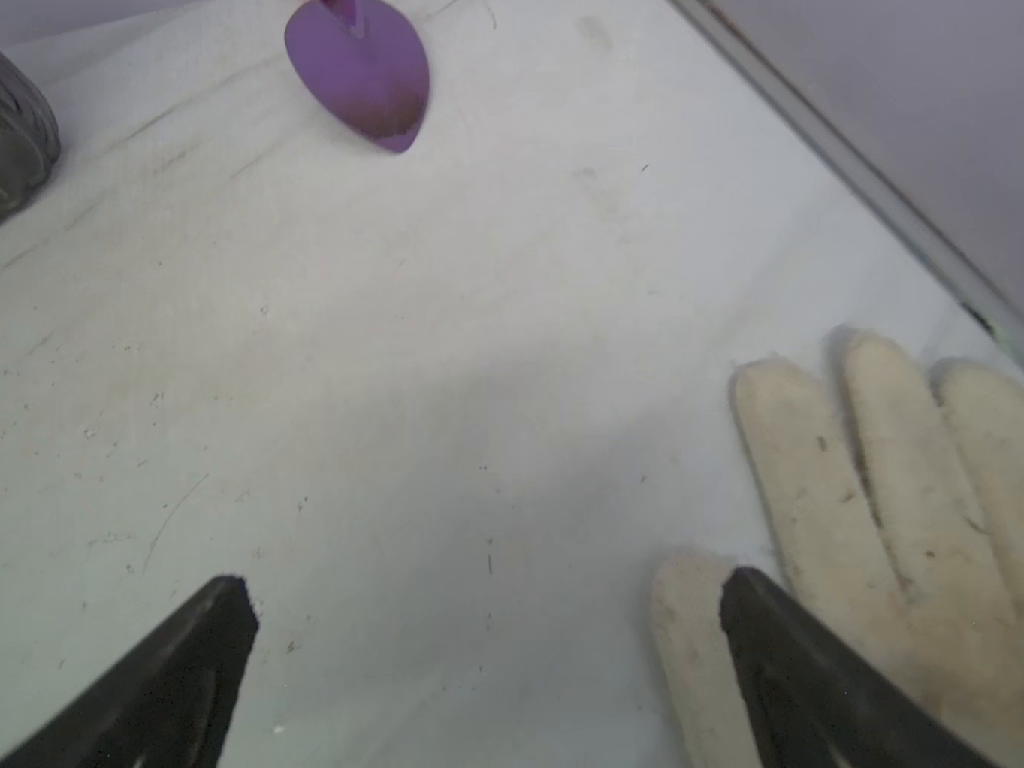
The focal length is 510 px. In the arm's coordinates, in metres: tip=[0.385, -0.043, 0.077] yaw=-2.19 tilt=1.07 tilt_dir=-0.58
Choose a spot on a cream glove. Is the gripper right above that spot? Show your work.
Cream glove: at (937, 535)
Where the gripper would land: (495, 631)
Offset right in the picture ≈ 0.130 m
Offset up in the picture ≈ 0.023 m
Picture right, in the arm's axes = (cos(yaw), sin(yaw)) = (cos(-2.19), sin(-2.19)) = (-0.580, -0.814)
Picture up, in the arm's axes = (-sin(yaw), cos(yaw)) = (0.814, -0.580)
Move = offset right * picture right + offset up * picture up = 0.130 * (-0.580, -0.814) + 0.023 * (0.814, -0.580) = (-0.057, -0.119) m
Target = tip + move = (0.385, -0.043) + (-0.057, -0.119) = (0.328, -0.162) m
Length of the move = sqrt((-0.057)^2 + (-0.119)^2) = 0.132 m
Lined up (within 0.02 m)? 0.132 >= 0.02, so no
